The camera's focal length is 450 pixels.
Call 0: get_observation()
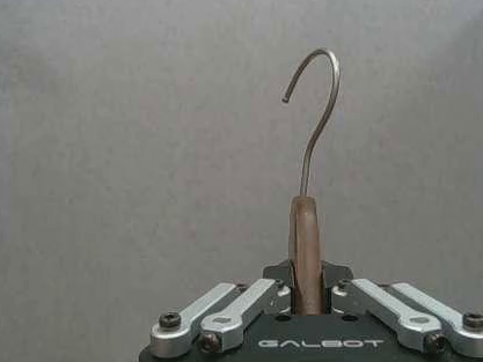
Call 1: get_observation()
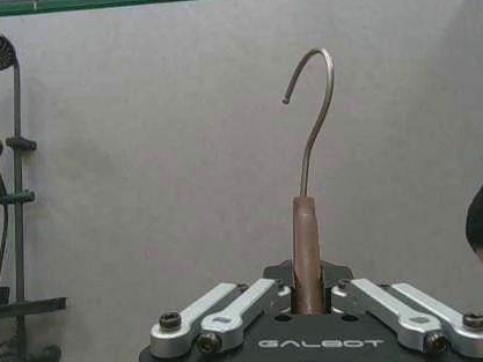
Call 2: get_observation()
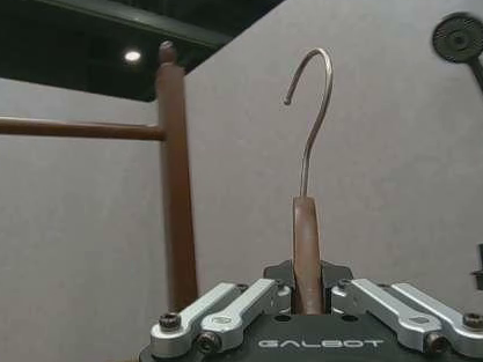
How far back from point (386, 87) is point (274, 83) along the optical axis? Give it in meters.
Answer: ~0.48 m
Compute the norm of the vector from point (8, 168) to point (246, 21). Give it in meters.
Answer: ~3.17 m
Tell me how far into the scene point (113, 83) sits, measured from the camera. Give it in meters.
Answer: ~5.58 m
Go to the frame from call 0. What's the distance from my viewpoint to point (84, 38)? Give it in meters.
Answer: ~1.43 m
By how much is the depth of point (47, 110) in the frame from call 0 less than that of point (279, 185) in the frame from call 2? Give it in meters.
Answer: 0.33 m
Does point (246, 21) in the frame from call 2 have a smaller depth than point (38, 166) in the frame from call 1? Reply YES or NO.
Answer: NO
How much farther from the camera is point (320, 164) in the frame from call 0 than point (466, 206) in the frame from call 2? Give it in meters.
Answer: 0.37 m
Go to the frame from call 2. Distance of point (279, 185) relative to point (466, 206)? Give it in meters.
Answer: ~0.76 m
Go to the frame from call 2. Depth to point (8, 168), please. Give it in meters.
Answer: ~2.23 m
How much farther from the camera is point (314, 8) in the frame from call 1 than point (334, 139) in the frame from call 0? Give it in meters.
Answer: 0.26 m
